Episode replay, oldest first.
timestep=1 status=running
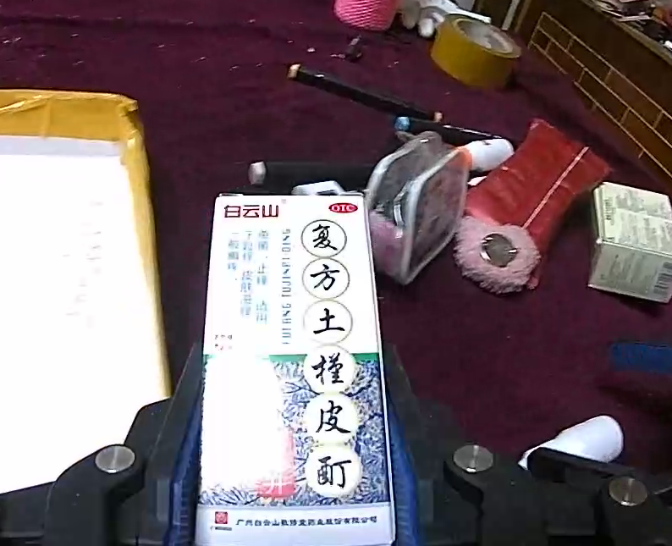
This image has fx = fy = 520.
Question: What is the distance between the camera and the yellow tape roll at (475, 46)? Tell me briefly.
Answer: Depth: 21.9 inches.

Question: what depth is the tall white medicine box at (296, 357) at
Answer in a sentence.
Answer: The tall white medicine box at (296, 357) sits about 4.1 inches away.

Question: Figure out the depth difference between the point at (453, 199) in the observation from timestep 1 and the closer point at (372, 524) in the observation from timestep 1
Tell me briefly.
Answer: Around 9.0 inches, I think.

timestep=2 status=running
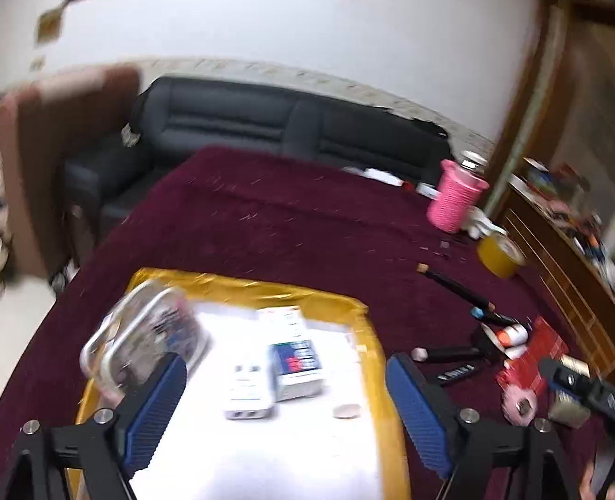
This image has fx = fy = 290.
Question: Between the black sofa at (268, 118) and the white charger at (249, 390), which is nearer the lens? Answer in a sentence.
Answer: The white charger is closer to the camera.

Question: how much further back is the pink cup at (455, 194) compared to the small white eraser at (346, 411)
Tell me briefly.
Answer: Just about 12.7 inches.

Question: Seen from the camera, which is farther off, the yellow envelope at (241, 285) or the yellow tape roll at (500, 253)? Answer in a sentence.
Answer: The yellow tape roll is the farther one.

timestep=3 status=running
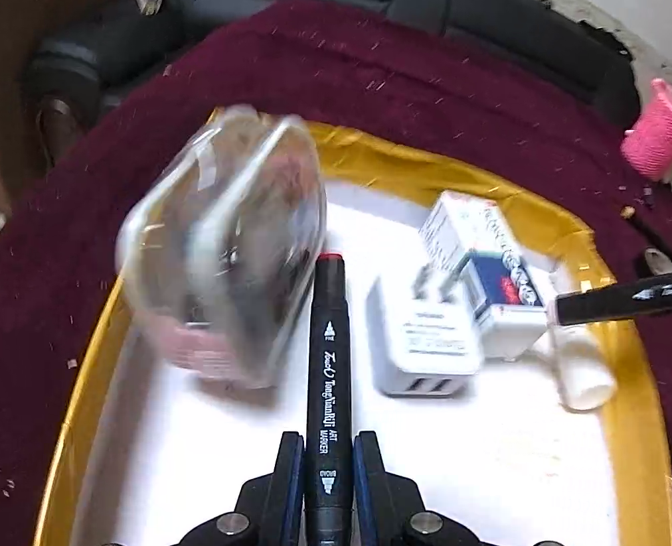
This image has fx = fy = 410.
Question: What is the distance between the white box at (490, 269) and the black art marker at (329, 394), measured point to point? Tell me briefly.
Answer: Around 3.6 inches.

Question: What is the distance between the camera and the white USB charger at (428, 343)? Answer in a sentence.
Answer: The depth is 5.8 inches.

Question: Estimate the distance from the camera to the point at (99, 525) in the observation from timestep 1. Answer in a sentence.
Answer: It's 2.5 inches away.

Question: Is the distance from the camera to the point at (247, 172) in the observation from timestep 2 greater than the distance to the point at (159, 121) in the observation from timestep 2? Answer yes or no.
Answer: no

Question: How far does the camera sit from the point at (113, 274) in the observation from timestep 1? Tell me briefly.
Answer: Maybe 9.7 inches.

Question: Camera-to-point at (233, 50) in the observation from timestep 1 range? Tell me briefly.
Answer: 18.7 inches, roughly.

